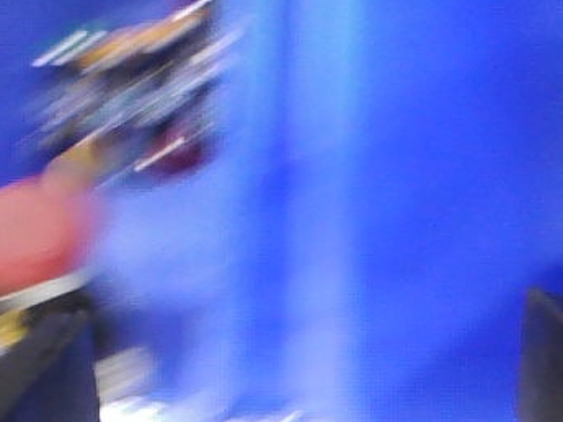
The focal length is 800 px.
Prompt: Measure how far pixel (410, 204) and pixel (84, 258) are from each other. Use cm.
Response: 11.4cm

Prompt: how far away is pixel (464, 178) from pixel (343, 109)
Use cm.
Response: 7.1cm

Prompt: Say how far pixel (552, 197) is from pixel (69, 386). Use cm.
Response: 29.4cm

